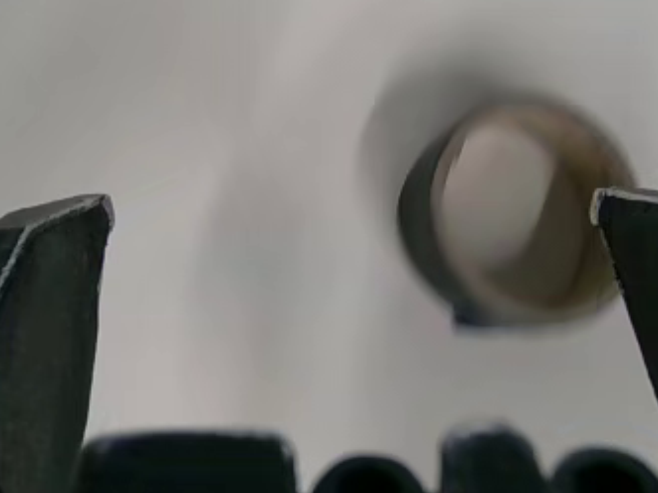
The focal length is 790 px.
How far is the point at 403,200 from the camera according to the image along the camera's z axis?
170mm

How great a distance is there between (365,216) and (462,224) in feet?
0.074

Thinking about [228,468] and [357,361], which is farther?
[357,361]

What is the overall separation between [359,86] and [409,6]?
0.080ft

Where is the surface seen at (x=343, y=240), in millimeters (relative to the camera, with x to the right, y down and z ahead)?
(3, -2, 165)

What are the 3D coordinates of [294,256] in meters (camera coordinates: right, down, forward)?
(-0.007, 0.002, 0.161)

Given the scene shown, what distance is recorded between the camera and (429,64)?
0.178 meters

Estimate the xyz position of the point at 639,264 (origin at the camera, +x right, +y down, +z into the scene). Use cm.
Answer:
(3.8, 0.2, 9.7)

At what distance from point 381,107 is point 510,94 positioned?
0.107 ft

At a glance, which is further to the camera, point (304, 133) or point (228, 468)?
point (304, 133)

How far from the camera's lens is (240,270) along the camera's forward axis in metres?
0.156

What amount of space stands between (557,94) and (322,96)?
0.192 ft

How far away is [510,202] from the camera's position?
17.7 cm

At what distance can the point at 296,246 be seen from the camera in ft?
0.528

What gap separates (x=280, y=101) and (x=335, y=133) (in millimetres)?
14

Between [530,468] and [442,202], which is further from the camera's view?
[442,202]

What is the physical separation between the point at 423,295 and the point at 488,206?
0.026 m

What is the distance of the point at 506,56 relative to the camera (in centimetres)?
18.4

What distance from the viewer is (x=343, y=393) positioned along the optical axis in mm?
158

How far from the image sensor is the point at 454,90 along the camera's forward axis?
179 mm

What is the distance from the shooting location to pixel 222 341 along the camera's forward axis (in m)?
0.151
